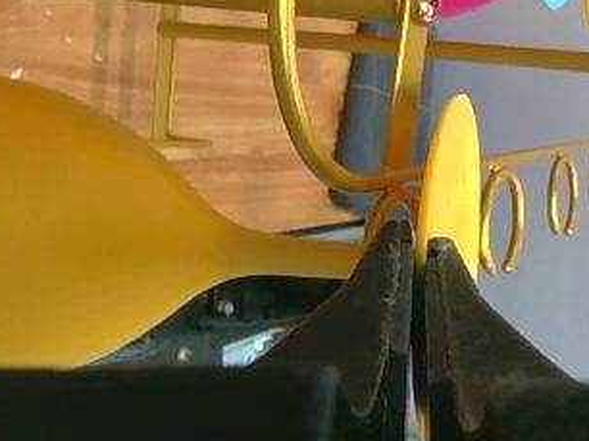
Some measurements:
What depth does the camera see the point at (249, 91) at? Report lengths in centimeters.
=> That's 65.0 centimeters.
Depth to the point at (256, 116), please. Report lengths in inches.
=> The point at (256, 116) sits about 26.2 inches away.
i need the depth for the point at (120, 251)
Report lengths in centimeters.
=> I'd say 17.9 centimeters.
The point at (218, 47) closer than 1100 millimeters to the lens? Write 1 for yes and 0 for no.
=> 1
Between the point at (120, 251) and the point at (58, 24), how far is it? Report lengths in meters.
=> About 0.346 meters.
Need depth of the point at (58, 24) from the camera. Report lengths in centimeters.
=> Maybe 48.3 centimeters.
